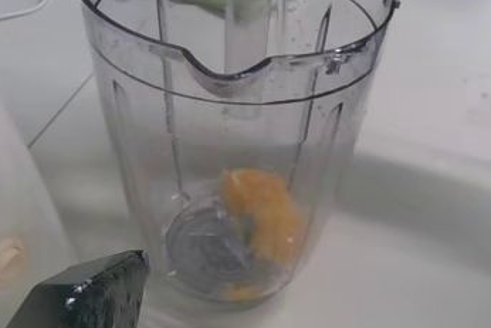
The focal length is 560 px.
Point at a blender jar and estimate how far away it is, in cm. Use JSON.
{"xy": [236, 46], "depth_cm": 29.8}
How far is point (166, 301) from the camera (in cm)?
32.2
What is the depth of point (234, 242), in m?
0.262
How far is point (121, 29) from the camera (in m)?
0.183
